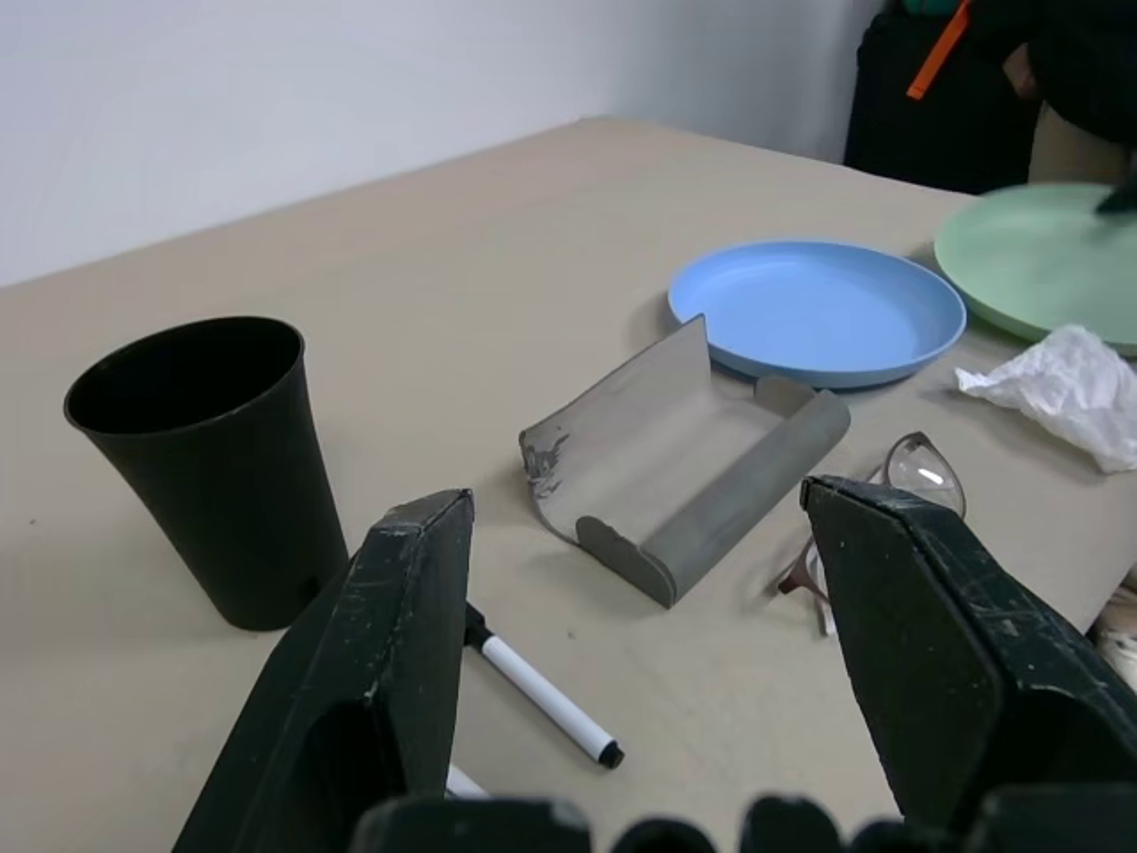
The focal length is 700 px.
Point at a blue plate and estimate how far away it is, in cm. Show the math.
Position in the image: (826, 315)
Endpoints: (674, 315), (965, 315)
Span in pixels = 965 - 674 = 291 px
Real span ≈ 17.7 cm
Depth = focal length × real span / span in pixels = 700 × 17.7 / 291 = 42.6 cm
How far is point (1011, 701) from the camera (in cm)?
6.1
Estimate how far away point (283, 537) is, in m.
0.253
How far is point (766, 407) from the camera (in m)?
0.380
